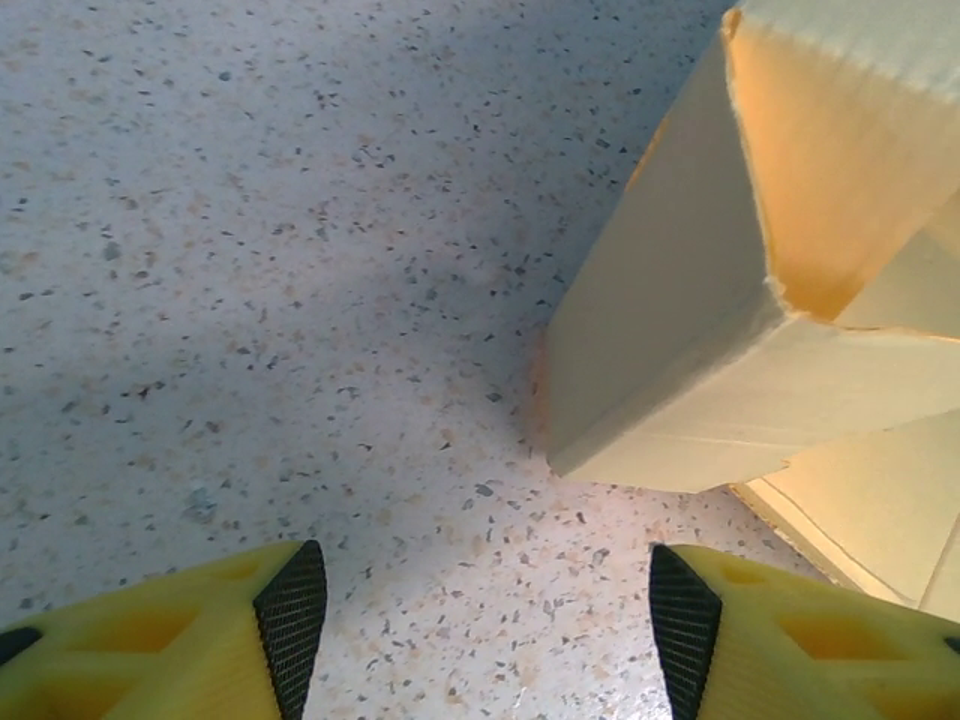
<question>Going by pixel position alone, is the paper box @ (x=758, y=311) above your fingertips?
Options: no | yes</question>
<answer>yes</answer>
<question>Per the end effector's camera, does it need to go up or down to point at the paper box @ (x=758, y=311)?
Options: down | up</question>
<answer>up</answer>
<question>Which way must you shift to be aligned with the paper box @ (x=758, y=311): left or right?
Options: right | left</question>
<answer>right</answer>
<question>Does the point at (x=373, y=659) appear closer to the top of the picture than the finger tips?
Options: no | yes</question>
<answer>no</answer>
